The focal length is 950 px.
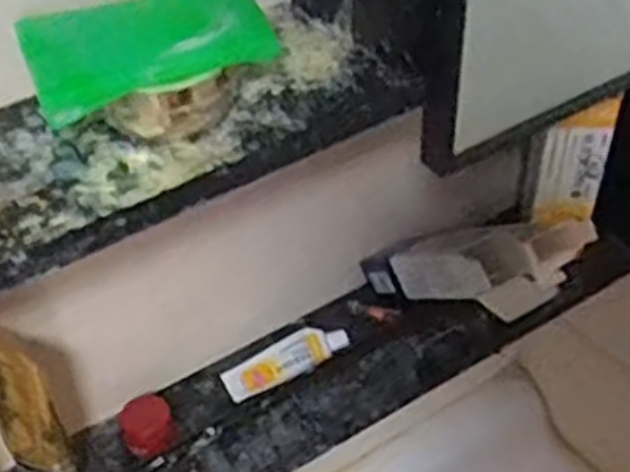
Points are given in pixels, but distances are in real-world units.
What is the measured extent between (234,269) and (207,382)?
3.14 inches

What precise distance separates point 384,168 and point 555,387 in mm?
351

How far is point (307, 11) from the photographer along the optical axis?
1.667 ft

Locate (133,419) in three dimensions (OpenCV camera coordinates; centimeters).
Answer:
(-11.3, 11.4, 57.5)

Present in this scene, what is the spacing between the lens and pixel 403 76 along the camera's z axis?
46.7cm

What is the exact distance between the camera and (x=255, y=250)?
25.50 inches

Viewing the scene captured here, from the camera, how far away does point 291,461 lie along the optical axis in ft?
1.888

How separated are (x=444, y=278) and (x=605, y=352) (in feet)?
0.971

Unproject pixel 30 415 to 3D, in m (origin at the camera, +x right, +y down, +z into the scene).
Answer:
(-0.152, 0.096, 0.491)

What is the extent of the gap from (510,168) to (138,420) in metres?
0.302

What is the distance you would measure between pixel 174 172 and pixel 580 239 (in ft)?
0.948

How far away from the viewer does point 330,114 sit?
1.465ft

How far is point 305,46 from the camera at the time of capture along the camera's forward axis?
48.7 centimetres

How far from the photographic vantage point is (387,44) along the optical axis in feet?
1.532

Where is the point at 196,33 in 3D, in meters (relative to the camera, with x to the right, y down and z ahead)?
(-0.051, -0.085, 0.409)

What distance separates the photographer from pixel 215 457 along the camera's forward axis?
0.572m

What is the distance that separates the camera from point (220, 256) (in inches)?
25.12

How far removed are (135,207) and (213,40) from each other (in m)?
0.078
